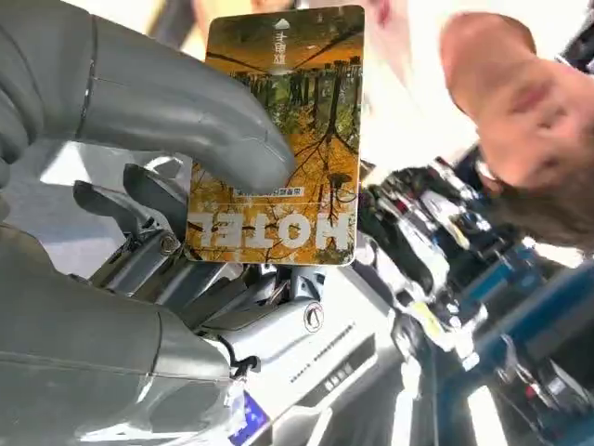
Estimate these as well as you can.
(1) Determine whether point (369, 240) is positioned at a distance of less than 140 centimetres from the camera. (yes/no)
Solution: no
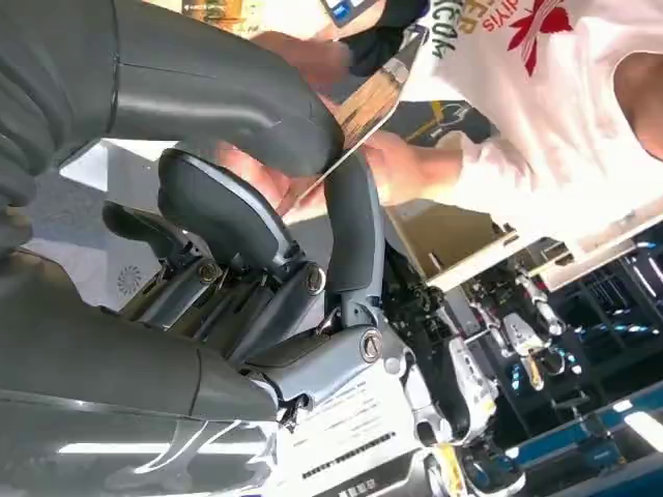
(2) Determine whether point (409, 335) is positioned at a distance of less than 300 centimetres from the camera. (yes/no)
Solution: yes
